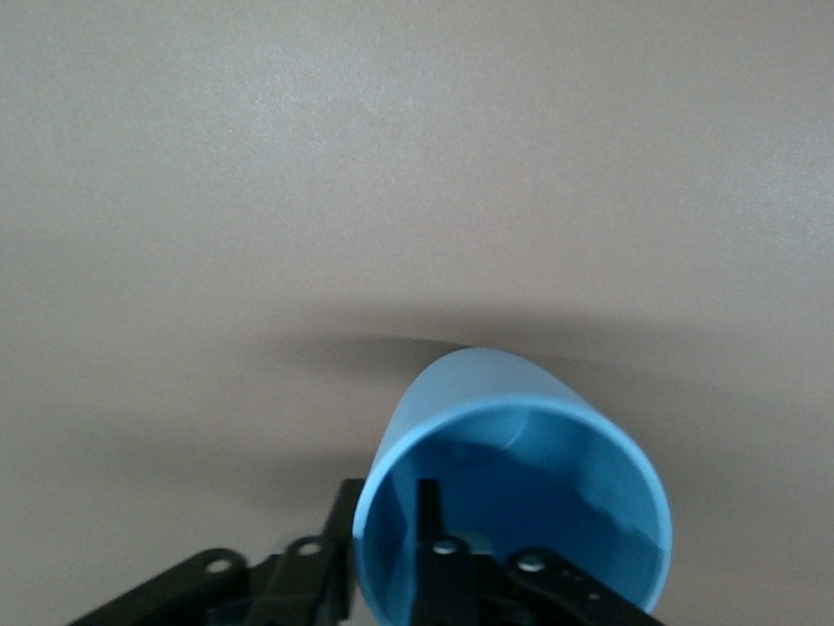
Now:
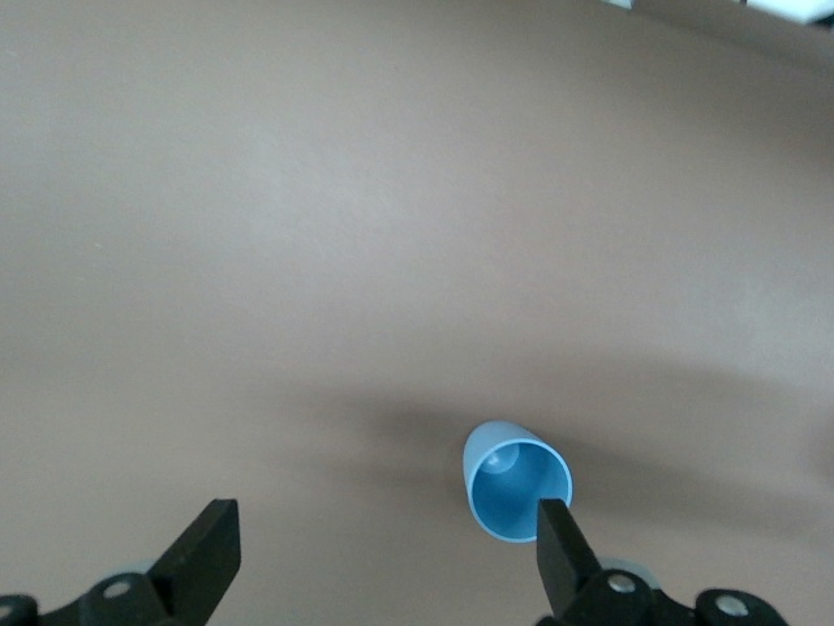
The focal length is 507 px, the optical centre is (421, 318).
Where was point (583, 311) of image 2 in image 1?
[649, 86]
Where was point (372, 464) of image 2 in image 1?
[221, 474]
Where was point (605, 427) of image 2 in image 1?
[711, 352]
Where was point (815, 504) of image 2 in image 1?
out of view
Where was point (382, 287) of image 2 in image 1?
[166, 84]
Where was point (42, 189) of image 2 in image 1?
out of view
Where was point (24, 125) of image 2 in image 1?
out of view
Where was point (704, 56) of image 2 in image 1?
out of view
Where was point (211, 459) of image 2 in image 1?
out of view
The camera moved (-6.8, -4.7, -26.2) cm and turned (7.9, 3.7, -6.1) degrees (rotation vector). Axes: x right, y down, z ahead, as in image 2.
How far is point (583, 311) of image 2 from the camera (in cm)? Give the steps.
In image 1: (649, 86)
Lens distortion: small
Corrected for the turn = (649, 86) rotated by (-7.9, -3.7, 6.1) degrees = (619, 192)
Shift in y = 192 − 311 = -119 px
Pixels from centre = 192 − 318 = -126 px
Depth = (focal length × move down − pixels from centre × move ahead) / shift = (507 × (-4.7) − (-126) × (-26.2)) / (-119) = (-2382.9 − 3301.2) / (-119) = -5684.1 / (-119) = 47.8 cm
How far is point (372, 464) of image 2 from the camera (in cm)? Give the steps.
In image 1: (221, 474)
Lens distortion: small
Corrected for the turn = (221, 474) rotated by (-7.9, -3.7, 6.1) degrees = (149, 534)
Shift in x = 149 − 372 = -223 px
Pixels from centre = 149 − 421 = -272 px
Depth = (focal length × move right − pixels from centre × move ahead) / shift = (507 × (-6.8) − (-272) × (-26.2)) / (-223) = (-3447.6 − 7126.4) / (-223) = -10574 / (-223) = 47.4 cm
